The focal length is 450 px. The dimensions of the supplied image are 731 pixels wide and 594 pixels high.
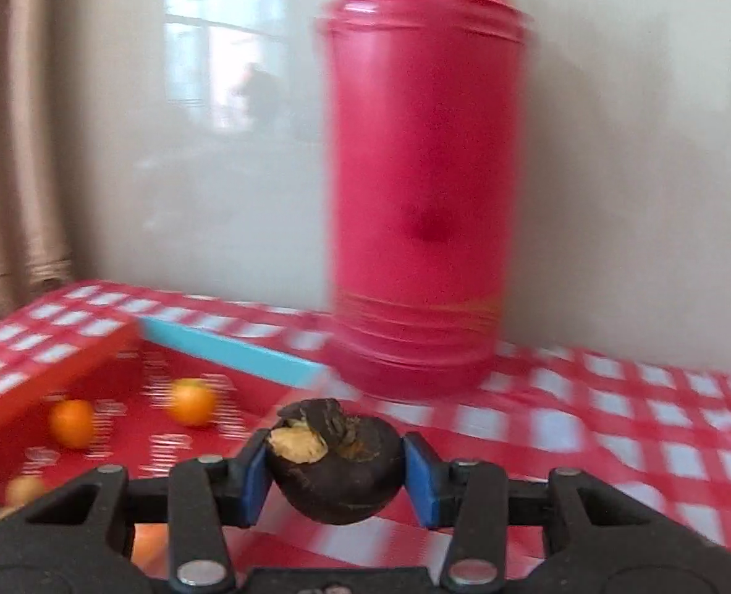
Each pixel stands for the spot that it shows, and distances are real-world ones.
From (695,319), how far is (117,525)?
49.6 cm

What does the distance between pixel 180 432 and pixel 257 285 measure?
0.878 feet

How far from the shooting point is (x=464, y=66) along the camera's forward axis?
0.814 feet

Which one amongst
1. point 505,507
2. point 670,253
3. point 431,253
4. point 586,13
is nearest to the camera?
point 505,507

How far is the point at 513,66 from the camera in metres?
0.28

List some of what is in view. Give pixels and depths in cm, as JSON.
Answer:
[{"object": "checked tablecloth", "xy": [659, 450], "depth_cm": 27.5}, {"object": "mangosteen", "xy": [335, 469], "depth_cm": 10.7}, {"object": "red thermos flask", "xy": [418, 173], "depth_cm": 26.6}, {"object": "red tray", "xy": [10, 400], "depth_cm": 22.6}]

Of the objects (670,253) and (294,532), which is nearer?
(294,532)

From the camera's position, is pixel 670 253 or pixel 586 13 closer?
pixel 586 13

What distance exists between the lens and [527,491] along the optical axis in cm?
8.7

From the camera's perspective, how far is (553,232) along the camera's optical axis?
0.41m

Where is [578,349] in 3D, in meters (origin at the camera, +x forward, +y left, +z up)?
(0.411, -0.207, -0.048)

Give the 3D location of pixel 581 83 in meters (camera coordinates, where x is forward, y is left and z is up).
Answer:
(0.353, -0.198, 0.197)

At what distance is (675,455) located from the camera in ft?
0.88

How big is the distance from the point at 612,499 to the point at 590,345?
0.40m

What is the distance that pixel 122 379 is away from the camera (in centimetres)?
31.7

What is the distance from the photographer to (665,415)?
31.3 cm

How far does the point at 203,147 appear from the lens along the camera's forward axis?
49.5 cm

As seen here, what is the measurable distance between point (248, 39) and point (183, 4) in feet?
0.37
